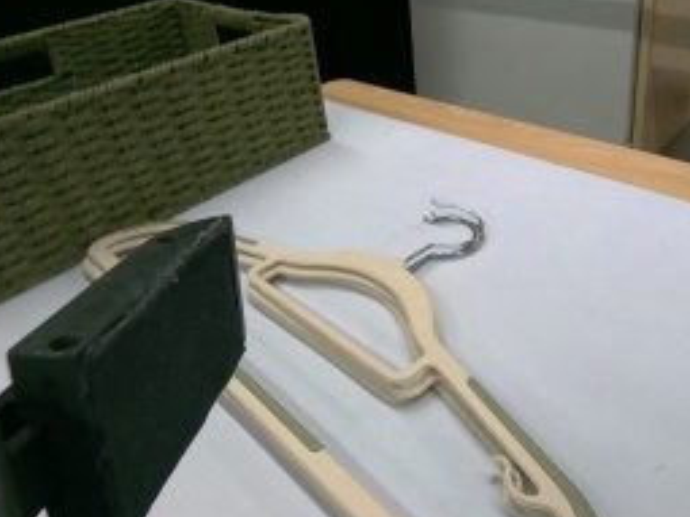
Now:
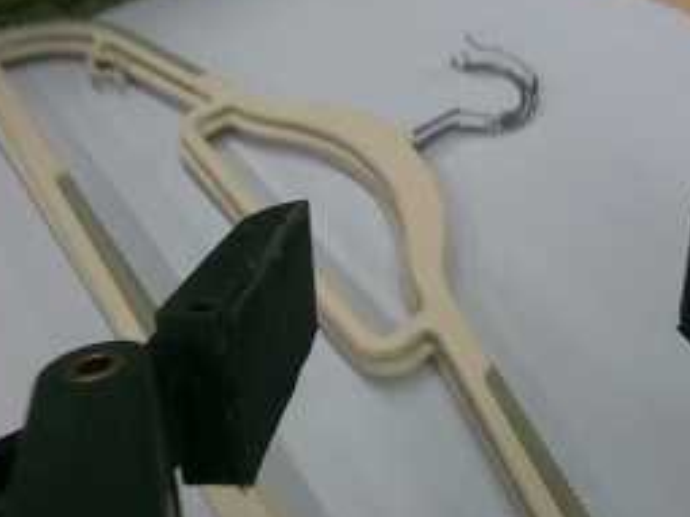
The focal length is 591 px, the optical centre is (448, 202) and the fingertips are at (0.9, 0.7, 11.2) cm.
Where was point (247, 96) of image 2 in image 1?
[290, 252]
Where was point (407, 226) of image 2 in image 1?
[407, 313]
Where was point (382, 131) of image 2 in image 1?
[383, 262]
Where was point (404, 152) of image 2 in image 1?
[400, 272]
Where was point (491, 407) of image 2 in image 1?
[473, 399]
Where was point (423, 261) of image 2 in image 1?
[420, 328]
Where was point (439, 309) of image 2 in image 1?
[435, 353]
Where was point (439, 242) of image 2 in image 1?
[430, 317]
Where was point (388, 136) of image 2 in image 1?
[387, 265]
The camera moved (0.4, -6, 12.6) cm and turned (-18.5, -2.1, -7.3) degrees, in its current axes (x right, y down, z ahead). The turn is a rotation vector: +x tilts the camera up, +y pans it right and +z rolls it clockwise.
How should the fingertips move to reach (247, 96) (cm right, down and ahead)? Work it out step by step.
In image 1: (290, 252)
Lens distortion: small
Without the rotation = (290, 252) rotated by (18.5, 2.1, 7.3) degrees = (316, 39)
Disparity in x = 316 − 247 = 69 px
Pixels from centre = 316 − 448 = -132 px
Depth = (focal length × move right − pixels from centre × move ahead) / disparity = (591 × 0.4 − (-132) × 12.6) / 69 = (236.4 − (-1663.2)) / 69 = 1899.6 / 69 = 27.5 cm
Right of the camera = (x − centre x) × depth / focal length = (247 − 448) × 27.5 / 591 = -9.4 cm
Down from the camera = (y − centre y) × depth / focal length = (96 − 202) × 27.5 / 591 = -4.9 cm
From the fingertips = (right, down, depth) − fingertips = (-9.4, -4.9, 27.5) − (0.9, 0.7, 11.2) = (-10.3, -5.6, 16.3) cm
Between the fingers? no
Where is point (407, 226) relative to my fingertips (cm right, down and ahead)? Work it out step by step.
In image 1: (407, 313)
Lens distortion: small
Without the rotation = (407, 313) rotated by (18.5, 2.1, 7.3) degrees = (428, 116)
Disparity in y = 116 − 226 = -110 px
Pixels from centre = 116 − 202 = -86 px
Depth = (focal length × move down − pixels from centre × move ahead) / disparity = (591 × (-6) − (-86) × 12.6) / (-110) = (-3546 − (-1083.6)) / (-110) = -2462.4 / (-110) = 22.4 cm
Right of the camera = (x − centre x) × depth / focal length = (407 − 448) × 22.4 / 591 = -1.6 cm
Down from the camera = (y − centre y) × depth / focal length = (226 − 202) × 22.4 / 591 = 0.9 cm
From the fingertips = (right, down, depth) − fingertips = (-1.6, 0.9, 22.4) − (0.9, 0.7, 11.2) = (-2.5, 0.2, 11.2) cm
Between the fingers? no
